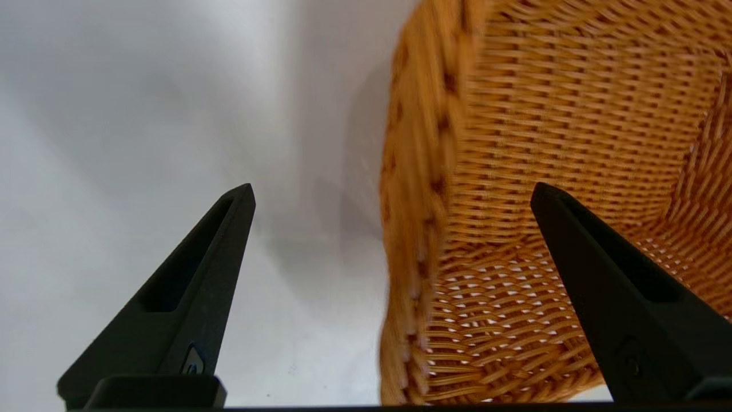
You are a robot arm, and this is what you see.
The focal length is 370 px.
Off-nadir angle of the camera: 31°
